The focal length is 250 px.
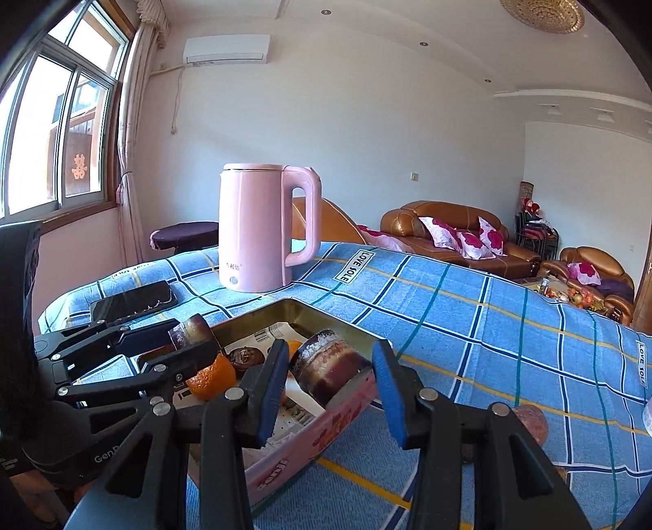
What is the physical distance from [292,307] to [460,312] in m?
0.24

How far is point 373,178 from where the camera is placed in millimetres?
2417

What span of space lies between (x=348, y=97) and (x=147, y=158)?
201.7 centimetres

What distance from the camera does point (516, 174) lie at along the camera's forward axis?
9.928 feet

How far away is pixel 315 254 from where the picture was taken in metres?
0.41

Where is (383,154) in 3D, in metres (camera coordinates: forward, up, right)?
(2.347, 1.322, 0.567)

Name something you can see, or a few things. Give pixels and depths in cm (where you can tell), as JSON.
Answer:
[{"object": "reddish fruit", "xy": [529, 420]}, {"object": "dark fruit", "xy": [244, 357], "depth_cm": 22.4}]

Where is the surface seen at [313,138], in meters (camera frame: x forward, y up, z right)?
(2.090, 1.345, -0.143)

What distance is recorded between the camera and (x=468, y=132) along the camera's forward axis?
99.62 inches

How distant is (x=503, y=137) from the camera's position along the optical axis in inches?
106.62

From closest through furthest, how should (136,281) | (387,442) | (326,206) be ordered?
(387,442), (136,281), (326,206)

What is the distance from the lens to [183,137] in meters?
1.69

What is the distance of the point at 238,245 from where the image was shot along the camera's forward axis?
0.39m

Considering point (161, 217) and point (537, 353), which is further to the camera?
point (161, 217)

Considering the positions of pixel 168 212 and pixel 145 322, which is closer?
pixel 145 322

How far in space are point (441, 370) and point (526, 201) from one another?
4.22 metres

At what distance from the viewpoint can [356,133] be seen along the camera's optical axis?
2.18 meters

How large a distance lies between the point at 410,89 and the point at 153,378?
10.441 feet
